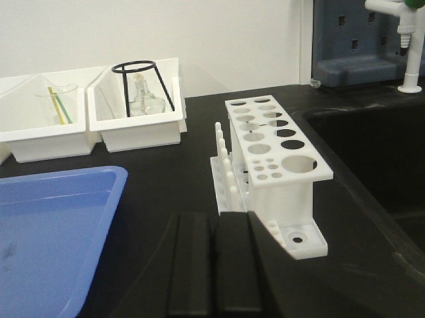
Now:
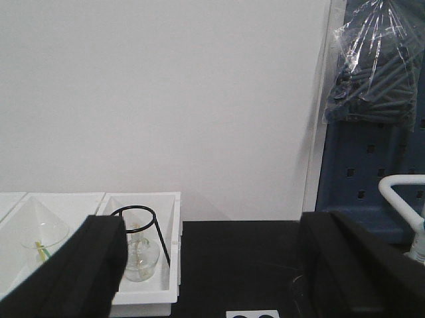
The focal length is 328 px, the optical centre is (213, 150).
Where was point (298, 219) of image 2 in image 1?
[296, 82]
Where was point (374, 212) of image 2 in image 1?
[368, 60]
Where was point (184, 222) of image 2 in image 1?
[186, 98]
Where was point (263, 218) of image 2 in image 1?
[263, 85]
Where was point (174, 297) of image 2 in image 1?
[180, 115]
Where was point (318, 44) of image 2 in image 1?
out of view
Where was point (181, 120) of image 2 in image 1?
out of view
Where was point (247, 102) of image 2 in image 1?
out of view
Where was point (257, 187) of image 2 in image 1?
[252, 52]
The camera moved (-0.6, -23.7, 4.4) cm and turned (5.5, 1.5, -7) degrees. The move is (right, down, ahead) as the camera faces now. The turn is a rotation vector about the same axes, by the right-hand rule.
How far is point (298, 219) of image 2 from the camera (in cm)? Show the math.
In image 1: (296, 82)
Lens distortion: small
Without the rotation = (296, 82) rotated by (-5.5, -1.5, 7) degrees = (291, 124)
Disparity in y = 124 − 219 = -95 px
Pixels from centre = 124 − 150 = -26 px
Depth = (focal length × move down − pixels from centre × move ahead) ÷ disparity = (328 × (-23.7) − (-26) × 4.4) ÷ (-95) = (-7773.6 − (-114.4)) ÷ (-95) = -7659.2 ÷ (-95) = 80.6 cm
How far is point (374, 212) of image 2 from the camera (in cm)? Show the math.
In image 1: (368, 60)
Lens distortion: small
Without the rotation = (368, 60) rotated by (-5.5, -1.5, 7) degrees = (362, 112)
Disparity in y = 112 − 212 = -100 px
Pixels from centre = 112 − 150 = -38 px
Depth = (focal length × move down − pixels from centre × move ahead) ÷ disparity = (328 × (-23.7) − (-38) × 4.4) ÷ (-100) = (-7773.6 − (-167.2)) ÷ (-100) = -7606.4 ÷ (-100) = 76.1 cm
